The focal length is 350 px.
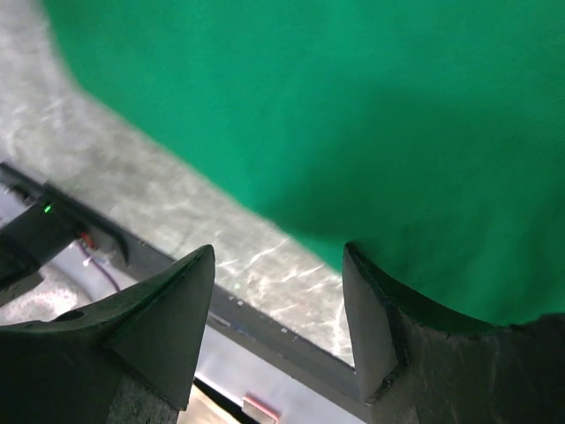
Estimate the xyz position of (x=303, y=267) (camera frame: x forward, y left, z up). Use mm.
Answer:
(251, -10, -41)

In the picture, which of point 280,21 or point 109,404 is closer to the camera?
point 109,404

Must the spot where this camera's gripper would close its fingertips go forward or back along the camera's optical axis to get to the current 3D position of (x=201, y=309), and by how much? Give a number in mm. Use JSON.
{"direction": "back", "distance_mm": 23}

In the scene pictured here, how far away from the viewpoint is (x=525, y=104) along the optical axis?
0.273ft

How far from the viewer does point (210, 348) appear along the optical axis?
538 mm

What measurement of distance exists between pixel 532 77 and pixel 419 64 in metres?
0.03

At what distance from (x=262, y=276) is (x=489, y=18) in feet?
0.81

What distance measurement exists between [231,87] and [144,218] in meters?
0.26

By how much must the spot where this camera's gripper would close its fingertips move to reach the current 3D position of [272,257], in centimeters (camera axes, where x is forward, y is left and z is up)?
(11.5, 0.8, -1.7)

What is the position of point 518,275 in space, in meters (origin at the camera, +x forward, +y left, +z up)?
(0.108, -0.072, -0.020)

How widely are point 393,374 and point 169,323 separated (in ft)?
0.19

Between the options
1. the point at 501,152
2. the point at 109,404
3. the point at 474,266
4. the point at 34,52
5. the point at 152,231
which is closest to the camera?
the point at 109,404

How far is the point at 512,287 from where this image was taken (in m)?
0.11

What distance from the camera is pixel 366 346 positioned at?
9.8cm

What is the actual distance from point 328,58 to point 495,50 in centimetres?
4.1

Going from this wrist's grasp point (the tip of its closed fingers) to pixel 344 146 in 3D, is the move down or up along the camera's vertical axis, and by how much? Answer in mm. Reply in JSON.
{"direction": "up", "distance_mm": 39}

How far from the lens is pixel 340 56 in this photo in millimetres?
96

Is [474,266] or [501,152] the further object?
[474,266]

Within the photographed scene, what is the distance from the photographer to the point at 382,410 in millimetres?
82

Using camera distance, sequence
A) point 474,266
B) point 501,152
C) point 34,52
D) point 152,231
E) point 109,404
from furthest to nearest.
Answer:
1. point 152,231
2. point 34,52
3. point 474,266
4. point 501,152
5. point 109,404

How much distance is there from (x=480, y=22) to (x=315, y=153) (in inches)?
2.29

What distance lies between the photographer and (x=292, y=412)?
56.1 cm

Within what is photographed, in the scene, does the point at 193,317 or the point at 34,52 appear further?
the point at 34,52

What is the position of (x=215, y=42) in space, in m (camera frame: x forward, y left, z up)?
(0.108, 0.023, 0.053)

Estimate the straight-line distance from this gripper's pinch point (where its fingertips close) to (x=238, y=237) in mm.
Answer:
123

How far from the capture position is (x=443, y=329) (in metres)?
0.06

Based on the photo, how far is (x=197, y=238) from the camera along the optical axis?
0.31 meters
